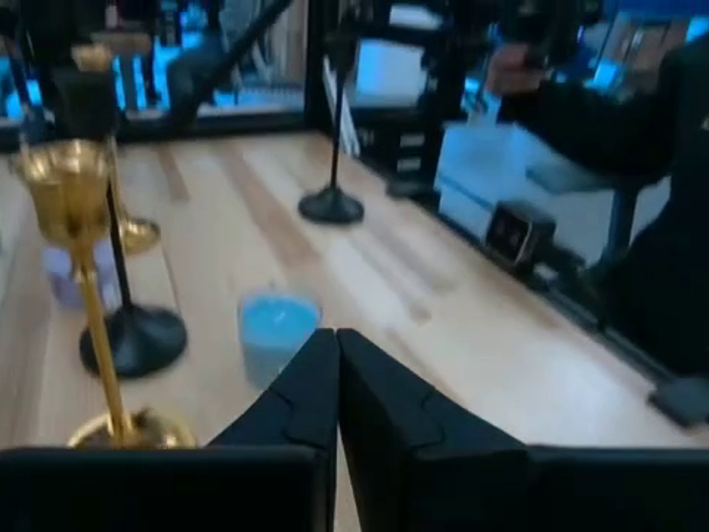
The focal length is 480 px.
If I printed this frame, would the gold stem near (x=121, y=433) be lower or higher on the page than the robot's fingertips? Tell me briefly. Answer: The gold stem near (x=121, y=433) is lower in the frame.
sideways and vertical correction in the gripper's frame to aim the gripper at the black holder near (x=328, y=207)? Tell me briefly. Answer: It's 2.5 centimeters right and 5.5 centimeters down.
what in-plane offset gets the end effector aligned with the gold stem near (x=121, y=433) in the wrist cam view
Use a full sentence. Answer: In the plane at right angles to the fingers, the tool must move to align with the gold stem near (x=121, y=433) by 9.5 centimeters left and 10.0 centimeters down.
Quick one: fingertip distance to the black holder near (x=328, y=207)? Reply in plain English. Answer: Distance from the fingertips to the black holder near (x=328, y=207): 40.8 centimeters.
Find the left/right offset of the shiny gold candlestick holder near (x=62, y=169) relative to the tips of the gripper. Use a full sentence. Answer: The lateral offset of the shiny gold candlestick holder near (x=62, y=169) from the gripper fingertips is 9.4 centimeters left.
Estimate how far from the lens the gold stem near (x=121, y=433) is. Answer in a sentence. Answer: The distance between the camera and the gold stem near (x=121, y=433) comes out to 23.5 centimeters.
